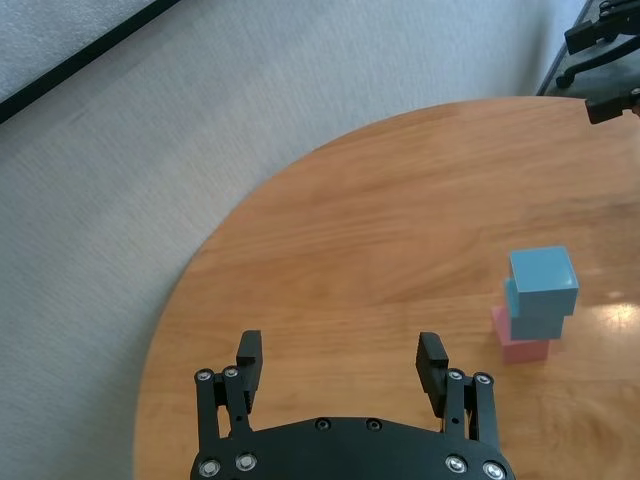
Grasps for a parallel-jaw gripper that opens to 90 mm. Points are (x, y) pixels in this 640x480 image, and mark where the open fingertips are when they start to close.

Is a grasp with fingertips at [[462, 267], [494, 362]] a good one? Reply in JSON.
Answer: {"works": false, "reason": "misses"}

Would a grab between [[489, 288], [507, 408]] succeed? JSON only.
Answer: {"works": false, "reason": "slips"}

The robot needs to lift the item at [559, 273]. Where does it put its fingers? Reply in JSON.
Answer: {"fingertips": [[488, 305], [590, 293]]}

